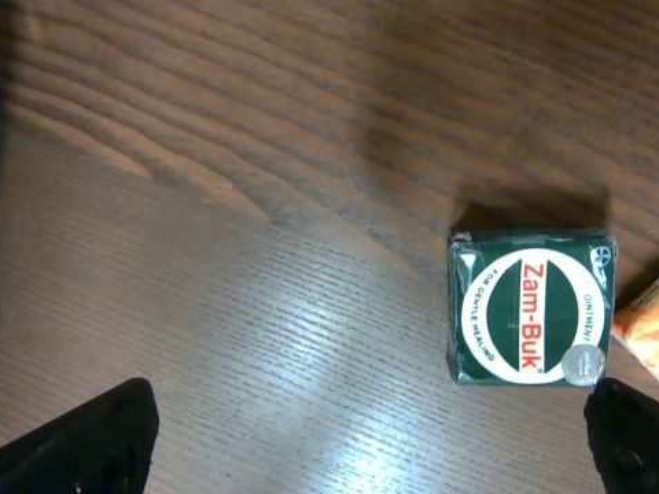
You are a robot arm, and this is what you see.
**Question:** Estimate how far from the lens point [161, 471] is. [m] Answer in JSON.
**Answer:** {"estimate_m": 0.249}

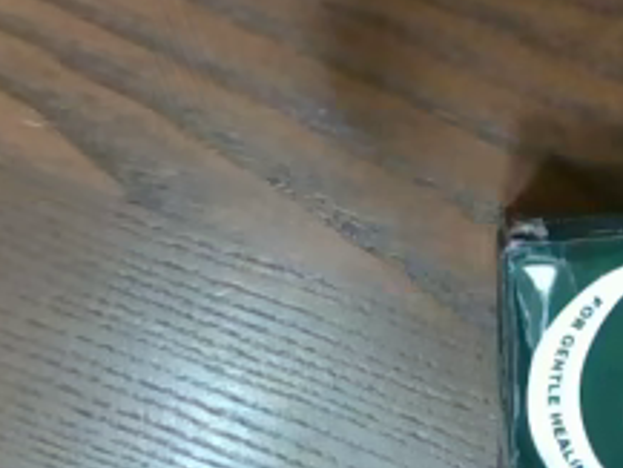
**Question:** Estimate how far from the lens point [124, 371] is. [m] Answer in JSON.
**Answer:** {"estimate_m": 0.215}

